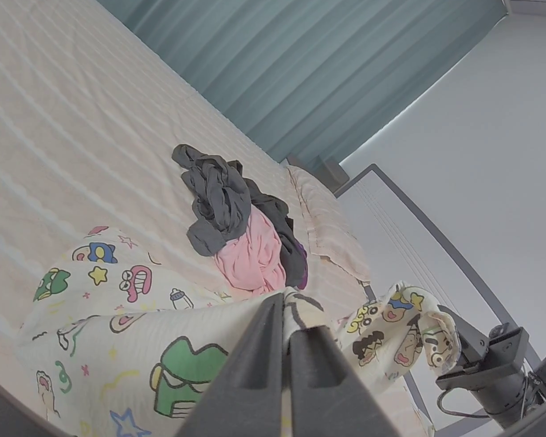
camera to the point at (452,278) distance pls
About 80.1 cm
Distance of the point at (452,278) relative to the point at (367,12)?
About 161.7 cm
What is the distance between the camera and the point at (201,137)?
About 76.2 cm
Which object, the point at (469,228) or the point at (367,12), has more distance to the camera?
The point at (367,12)
How far is the point at (355,82) from where the picture was taken?
About 136.9 cm
Which has the lower depth value, the point at (363,348) or the point at (327,144)?
The point at (363,348)
